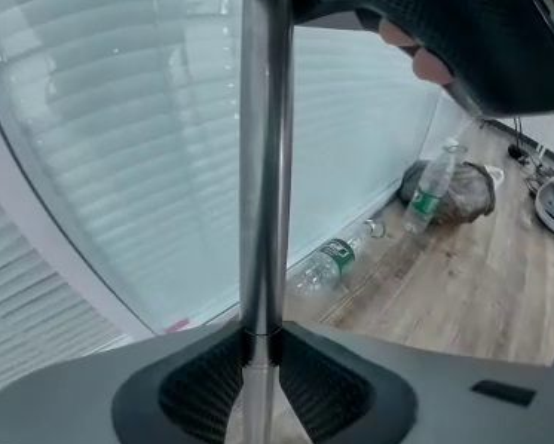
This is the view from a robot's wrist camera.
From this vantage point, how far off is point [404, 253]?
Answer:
approximately 66.5 centimeters
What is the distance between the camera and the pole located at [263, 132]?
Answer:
approximately 7.8 centimeters
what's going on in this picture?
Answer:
a gripper with a metal pole down the middle is over a wood-look floor, with clear plastic bottles and a dark plastic bag lying beside a frosted glass panel with blinds.
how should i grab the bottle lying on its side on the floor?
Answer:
gently around the middle, so it doesn't crush
